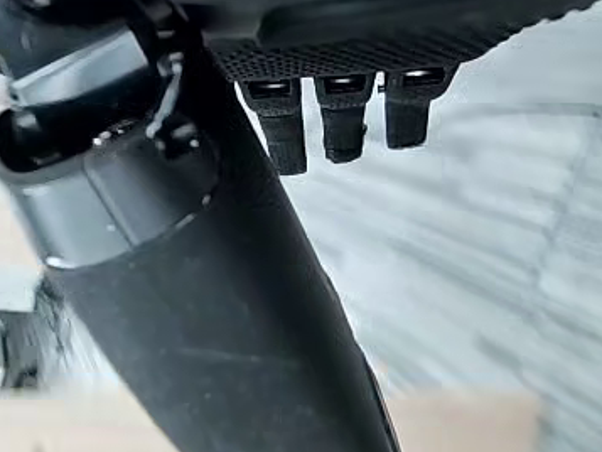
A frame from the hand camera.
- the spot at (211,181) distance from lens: 6.3 cm
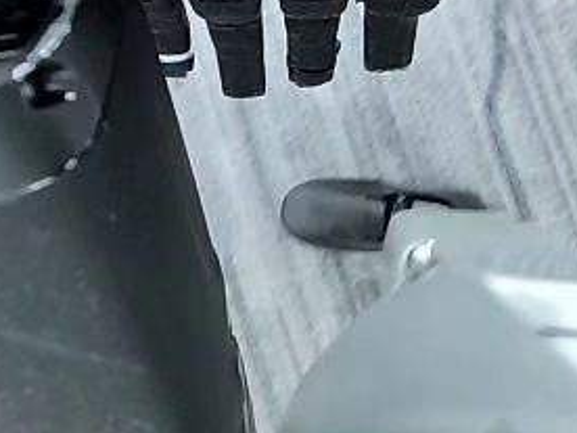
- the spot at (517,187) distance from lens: 53.3 cm
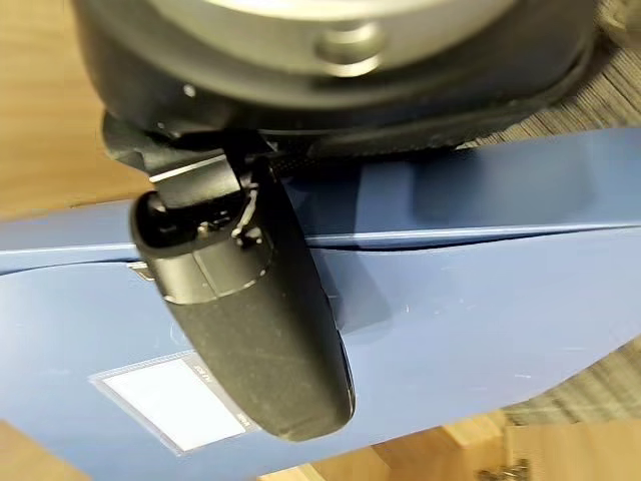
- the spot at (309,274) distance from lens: 6.9 cm
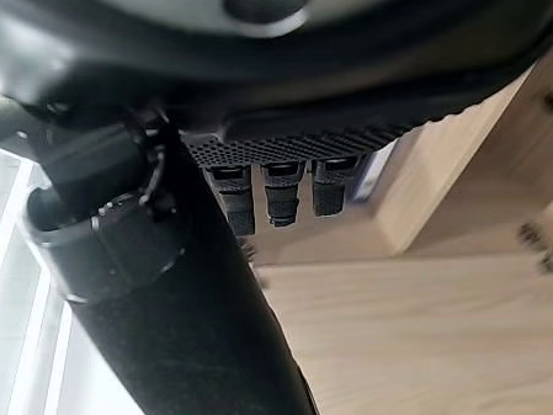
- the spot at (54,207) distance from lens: 5.8 cm
